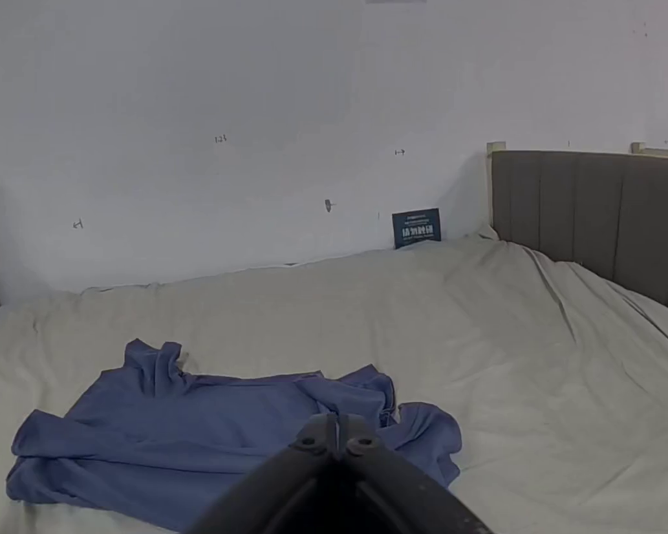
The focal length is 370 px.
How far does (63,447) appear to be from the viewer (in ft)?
1.33

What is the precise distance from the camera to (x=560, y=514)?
26.4 cm

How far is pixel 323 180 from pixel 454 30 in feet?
2.44

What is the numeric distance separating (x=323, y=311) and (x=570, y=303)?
20.32 inches

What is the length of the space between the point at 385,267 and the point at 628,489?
84.0cm

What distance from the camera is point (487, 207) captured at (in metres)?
1.26

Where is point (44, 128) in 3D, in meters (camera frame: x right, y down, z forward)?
(-1.141, -0.532, 1.084)

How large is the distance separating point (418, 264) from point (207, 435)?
744 millimetres

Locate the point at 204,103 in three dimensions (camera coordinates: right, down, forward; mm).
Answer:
(-448, -556, 1128)

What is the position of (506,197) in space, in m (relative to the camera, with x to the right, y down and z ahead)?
(0.547, -0.219, 1.067)

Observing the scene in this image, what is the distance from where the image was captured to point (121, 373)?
587 mm

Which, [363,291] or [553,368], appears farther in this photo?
[363,291]

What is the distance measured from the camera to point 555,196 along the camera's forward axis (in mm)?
796

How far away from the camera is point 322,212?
49.69 inches

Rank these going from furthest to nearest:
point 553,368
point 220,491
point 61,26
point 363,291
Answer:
point 61,26 → point 363,291 → point 553,368 → point 220,491

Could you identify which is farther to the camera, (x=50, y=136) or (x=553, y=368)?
(x=50, y=136)

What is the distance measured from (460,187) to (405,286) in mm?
592

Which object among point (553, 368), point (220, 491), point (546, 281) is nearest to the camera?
point (220, 491)

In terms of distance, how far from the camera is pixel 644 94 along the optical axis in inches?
46.71

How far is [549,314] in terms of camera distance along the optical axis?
0.61 metres

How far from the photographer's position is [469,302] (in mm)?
736

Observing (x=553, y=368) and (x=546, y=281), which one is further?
(x=546, y=281)

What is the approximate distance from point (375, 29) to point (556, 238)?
906mm
